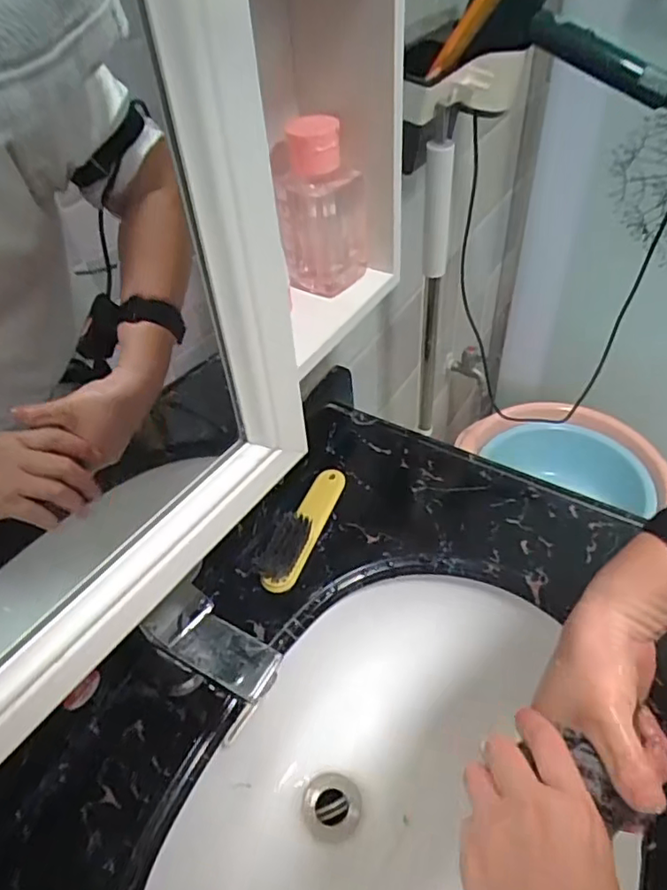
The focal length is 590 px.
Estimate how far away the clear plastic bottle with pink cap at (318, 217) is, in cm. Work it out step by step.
Edge pixels: (310, 114), (336, 296)
Real span ~ 16.1 cm
Span in pixels = sqrt((336 - 310)**2 + (296 - 114)**2) = 184 px
Depth = focal length * real span / span in pixels = 590 * 16.1 / 184 = 51.6 cm
